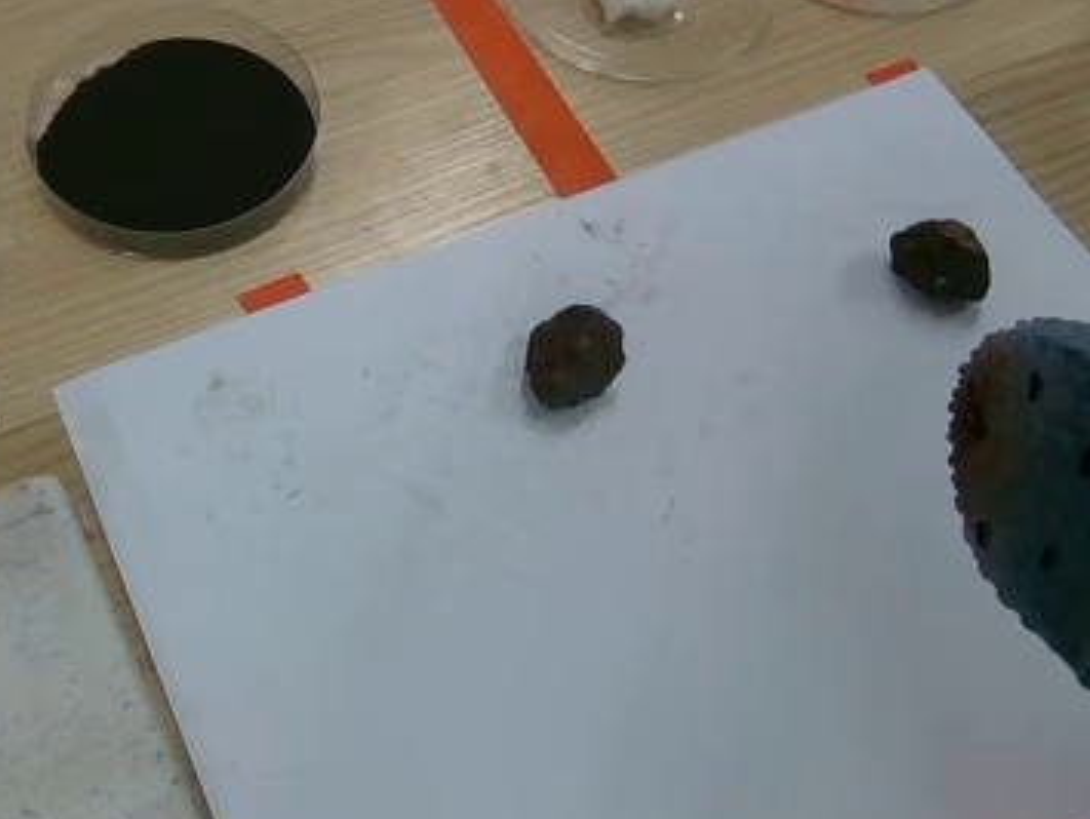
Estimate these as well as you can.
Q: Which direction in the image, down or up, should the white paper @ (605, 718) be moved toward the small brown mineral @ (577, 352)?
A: up
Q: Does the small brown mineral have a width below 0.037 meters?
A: yes
